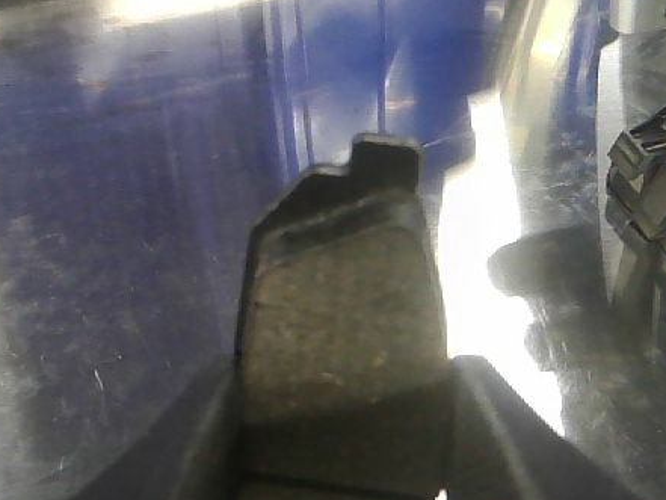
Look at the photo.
The camera sees the shiny steel counter at pixel (79, 191) at a depth of forty-three centimetres.
From the viewpoint of this photo, the spot at pixel (376, 426) is eleven centimetres away.
In the real scene, the spot at pixel (625, 434) and the shiny steel counter at pixel (79, 191) are separated by thirty-two centimetres, point to point.
The real-world distance between the spot at pixel (376, 426) and the spot at pixel (651, 8) is approximately thirty-seven centimetres.
